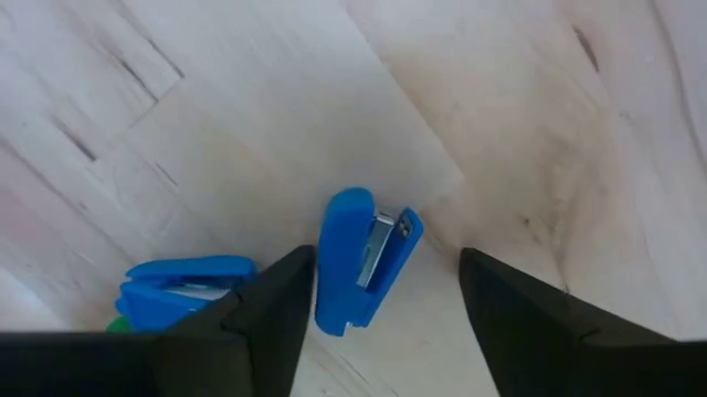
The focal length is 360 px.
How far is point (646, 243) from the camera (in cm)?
10.7
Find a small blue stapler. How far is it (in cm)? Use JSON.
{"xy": [367, 240], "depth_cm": 9.5}
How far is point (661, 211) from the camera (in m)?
0.105
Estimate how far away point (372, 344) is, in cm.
11.8
